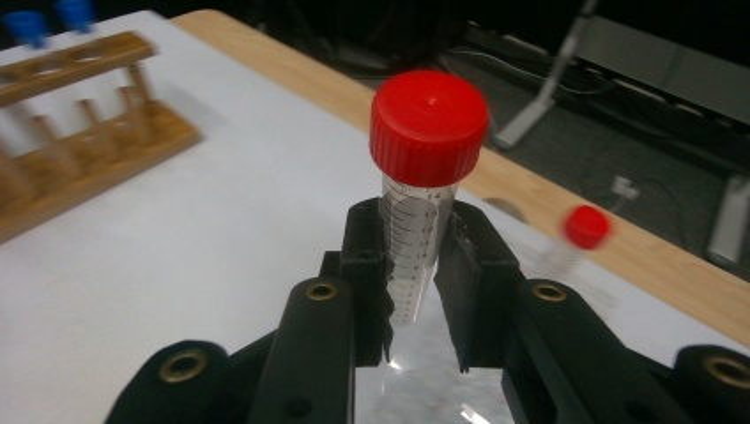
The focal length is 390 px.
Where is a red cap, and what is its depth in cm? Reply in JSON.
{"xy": [428, 128], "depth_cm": 5.5}
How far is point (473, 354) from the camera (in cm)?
8.0
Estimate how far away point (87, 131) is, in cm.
34.7
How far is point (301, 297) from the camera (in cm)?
6.8
